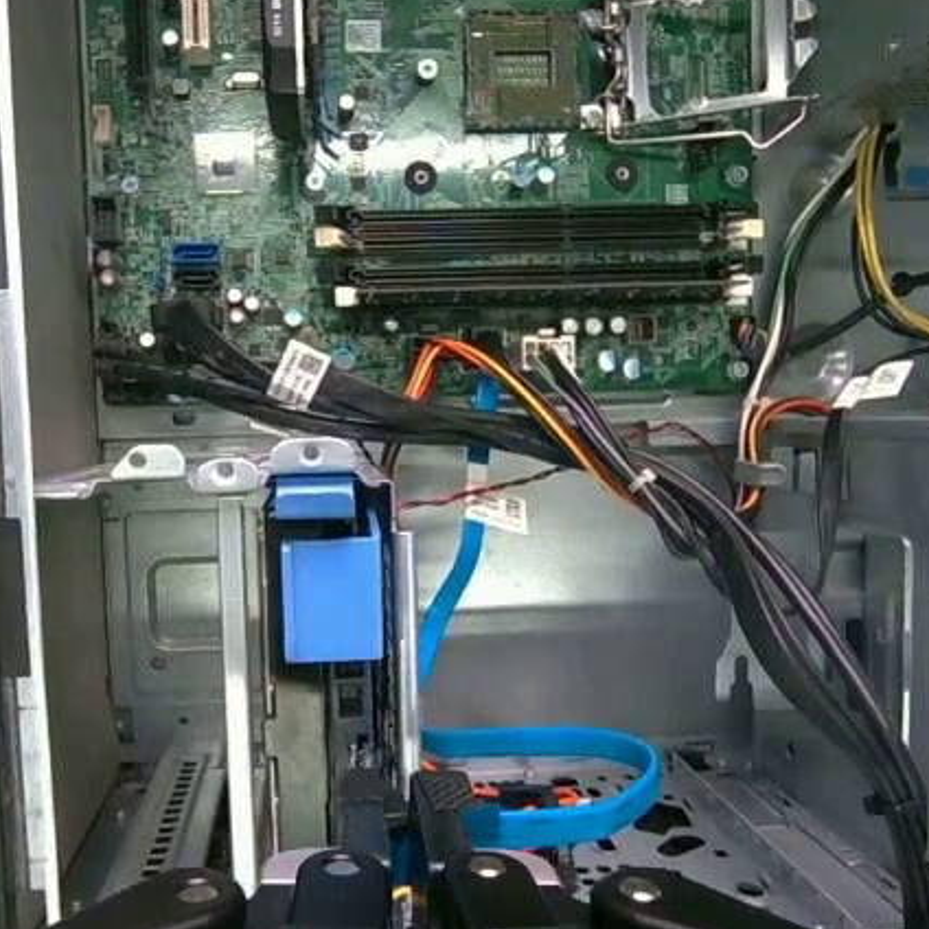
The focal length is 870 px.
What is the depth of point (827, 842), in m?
0.28
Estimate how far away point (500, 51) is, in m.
0.32
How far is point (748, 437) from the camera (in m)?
0.31
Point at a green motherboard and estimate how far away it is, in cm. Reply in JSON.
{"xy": [432, 196], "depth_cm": 32.0}
